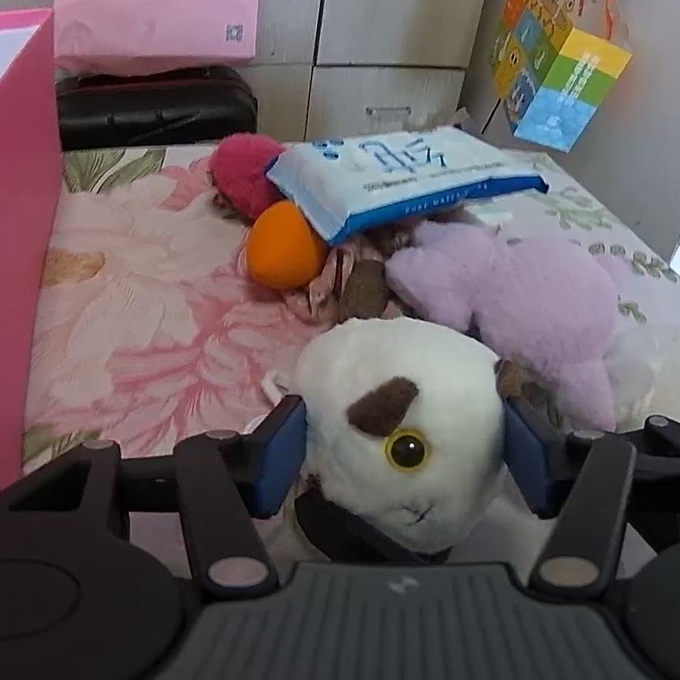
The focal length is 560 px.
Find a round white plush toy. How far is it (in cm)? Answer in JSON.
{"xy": [403, 406], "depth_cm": 14.0}
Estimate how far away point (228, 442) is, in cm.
10.6
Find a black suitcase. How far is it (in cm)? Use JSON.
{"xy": [189, 106], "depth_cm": 74.8}
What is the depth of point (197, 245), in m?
0.29
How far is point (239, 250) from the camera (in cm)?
29.0
